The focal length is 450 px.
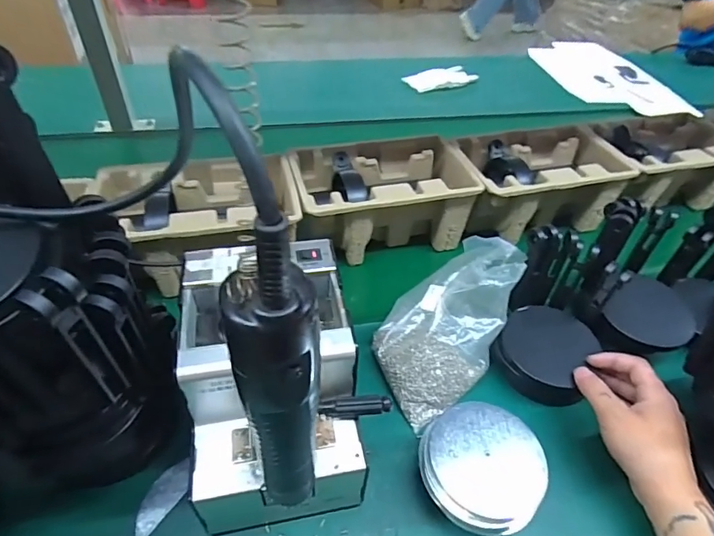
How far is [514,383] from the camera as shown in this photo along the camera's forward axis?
46.9cm

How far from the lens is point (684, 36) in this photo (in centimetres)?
146.4

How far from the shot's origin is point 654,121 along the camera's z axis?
73.1 cm

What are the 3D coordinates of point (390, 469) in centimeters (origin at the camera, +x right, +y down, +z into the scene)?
(3.0, 18.0, 40.5)

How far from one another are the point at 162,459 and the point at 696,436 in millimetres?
483

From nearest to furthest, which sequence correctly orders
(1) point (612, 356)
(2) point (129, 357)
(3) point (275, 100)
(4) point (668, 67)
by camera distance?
1. (2) point (129, 357)
2. (1) point (612, 356)
3. (3) point (275, 100)
4. (4) point (668, 67)

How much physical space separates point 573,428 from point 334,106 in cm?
78.8

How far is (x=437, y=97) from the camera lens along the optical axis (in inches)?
40.23

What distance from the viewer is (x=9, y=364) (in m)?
0.231

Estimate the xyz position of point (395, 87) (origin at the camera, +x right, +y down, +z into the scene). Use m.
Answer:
(0.087, -0.405, 1.019)

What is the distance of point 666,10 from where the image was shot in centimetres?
199.8

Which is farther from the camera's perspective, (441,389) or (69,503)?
(441,389)

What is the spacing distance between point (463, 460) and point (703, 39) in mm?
1657

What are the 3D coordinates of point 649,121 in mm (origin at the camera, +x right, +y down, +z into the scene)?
(469, -235, 729)

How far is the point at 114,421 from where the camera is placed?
32.5 centimetres

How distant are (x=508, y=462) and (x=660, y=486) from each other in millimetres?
115

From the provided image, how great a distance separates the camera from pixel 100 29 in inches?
27.67

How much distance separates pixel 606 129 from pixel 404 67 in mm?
496

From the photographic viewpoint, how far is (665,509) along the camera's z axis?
350mm

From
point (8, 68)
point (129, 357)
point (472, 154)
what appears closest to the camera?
point (8, 68)

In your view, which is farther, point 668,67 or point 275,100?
point 668,67

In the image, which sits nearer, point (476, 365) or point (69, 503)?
point (69, 503)

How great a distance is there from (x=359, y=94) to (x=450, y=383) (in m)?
0.752
